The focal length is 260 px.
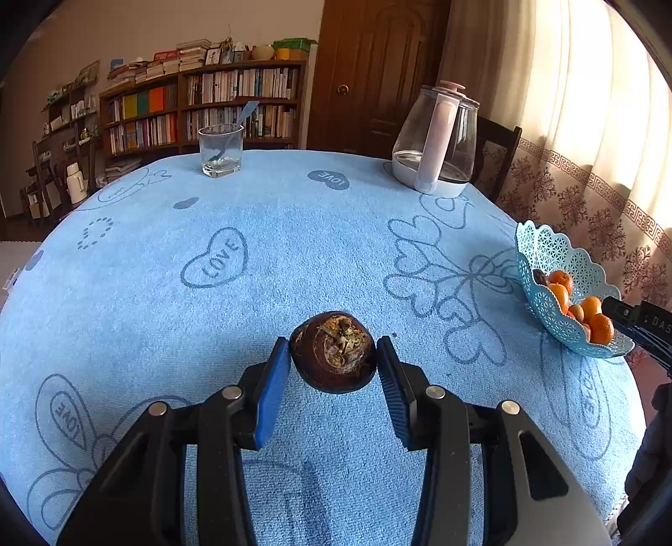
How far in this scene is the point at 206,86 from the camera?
3.864 ft

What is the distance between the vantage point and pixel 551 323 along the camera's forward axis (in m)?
0.174

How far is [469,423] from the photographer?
65 millimetres

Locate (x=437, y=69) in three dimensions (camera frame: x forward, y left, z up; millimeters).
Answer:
(1190, -684, 1364)

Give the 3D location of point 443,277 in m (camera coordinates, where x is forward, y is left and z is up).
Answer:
(0.238, -0.108, -0.001)

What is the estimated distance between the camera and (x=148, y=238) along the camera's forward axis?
21.9 cm

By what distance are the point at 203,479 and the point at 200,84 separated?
190.2cm

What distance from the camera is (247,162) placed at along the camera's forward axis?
40.7 cm

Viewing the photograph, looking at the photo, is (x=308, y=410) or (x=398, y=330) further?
(x=398, y=330)

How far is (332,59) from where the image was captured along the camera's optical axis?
125.3cm

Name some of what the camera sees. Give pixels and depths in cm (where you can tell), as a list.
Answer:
- drinking glass (221, 149)
- glass kettle (437, 141)
- dark brown round fruit (333, 352): 10.8 cm
- basket (546, 252): 27.3 cm

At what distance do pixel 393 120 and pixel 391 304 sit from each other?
178.8 centimetres

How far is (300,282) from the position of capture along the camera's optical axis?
0.211 meters

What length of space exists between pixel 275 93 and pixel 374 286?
1.593 m

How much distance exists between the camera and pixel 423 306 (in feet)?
0.680

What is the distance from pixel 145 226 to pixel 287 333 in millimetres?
213

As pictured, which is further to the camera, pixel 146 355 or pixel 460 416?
pixel 146 355

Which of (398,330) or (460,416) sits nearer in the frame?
(460,416)
